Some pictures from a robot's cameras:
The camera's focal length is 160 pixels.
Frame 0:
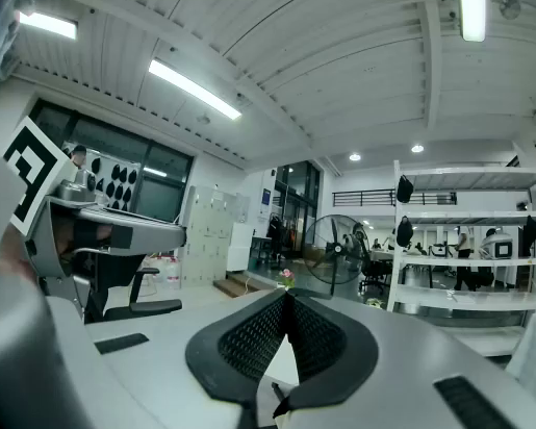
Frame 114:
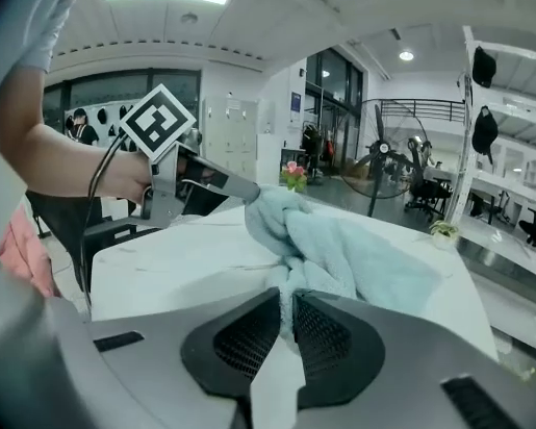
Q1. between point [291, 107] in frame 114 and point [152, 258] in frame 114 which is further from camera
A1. I think point [291, 107] in frame 114.

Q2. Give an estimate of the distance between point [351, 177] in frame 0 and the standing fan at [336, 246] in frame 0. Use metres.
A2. Around 6.27 metres.

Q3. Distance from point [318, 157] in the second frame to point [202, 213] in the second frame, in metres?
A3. About 4.10 metres, straight-line.

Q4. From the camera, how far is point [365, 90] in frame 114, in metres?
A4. I'd say 4.12 metres.

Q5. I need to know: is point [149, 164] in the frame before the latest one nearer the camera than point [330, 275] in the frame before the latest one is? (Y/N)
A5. N.

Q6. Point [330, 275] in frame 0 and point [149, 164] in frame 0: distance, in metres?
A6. Straight line: 3.65 metres.

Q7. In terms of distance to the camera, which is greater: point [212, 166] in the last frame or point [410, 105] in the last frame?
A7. Point [410, 105] in the last frame, by depth.

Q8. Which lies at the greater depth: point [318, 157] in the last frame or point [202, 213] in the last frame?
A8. Point [318, 157] in the last frame is further.

